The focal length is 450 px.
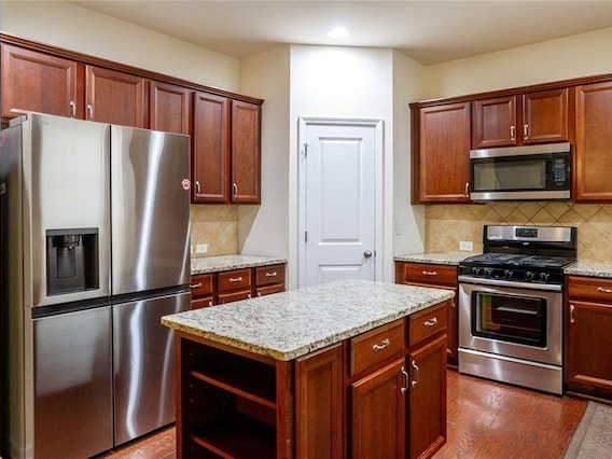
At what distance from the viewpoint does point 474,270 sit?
3525 millimetres

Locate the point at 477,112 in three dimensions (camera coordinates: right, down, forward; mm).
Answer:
(1470, -999, 3820)

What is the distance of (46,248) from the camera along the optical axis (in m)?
2.28

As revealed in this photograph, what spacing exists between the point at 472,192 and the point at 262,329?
9.03 ft

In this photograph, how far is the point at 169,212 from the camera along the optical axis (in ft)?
9.20

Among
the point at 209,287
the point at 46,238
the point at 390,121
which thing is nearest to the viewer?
the point at 46,238

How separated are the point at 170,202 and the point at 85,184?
52cm

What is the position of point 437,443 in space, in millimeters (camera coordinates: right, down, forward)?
(675, 1093, 2290)

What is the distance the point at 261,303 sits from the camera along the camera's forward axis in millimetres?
2132

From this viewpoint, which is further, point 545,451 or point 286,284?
point 286,284

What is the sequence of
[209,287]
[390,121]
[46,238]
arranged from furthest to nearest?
1. [390,121]
2. [209,287]
3. [46,238]

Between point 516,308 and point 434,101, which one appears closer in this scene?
point 516,308

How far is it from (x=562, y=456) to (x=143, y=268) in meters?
2.54

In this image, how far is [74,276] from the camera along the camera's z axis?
95.8 inches

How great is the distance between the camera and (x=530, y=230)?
379 centimetres

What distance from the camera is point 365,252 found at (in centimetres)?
393

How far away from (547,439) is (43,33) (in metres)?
4.08

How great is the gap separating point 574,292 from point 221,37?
3.38 m

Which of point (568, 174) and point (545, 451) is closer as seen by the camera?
point (545, 451)

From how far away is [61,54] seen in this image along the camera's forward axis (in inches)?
112

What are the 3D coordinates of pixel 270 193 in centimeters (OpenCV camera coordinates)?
(-31, -32, 405)

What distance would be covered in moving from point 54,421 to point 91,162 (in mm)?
1343

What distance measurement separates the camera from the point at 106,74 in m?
3.09
